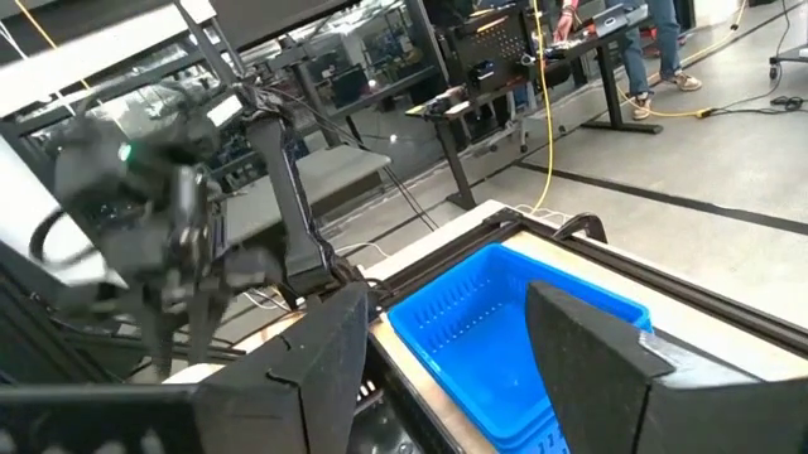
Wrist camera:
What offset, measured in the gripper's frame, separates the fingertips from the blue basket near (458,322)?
right 0.03 metres, then down 0.14 metres, then forward 0.20 metres

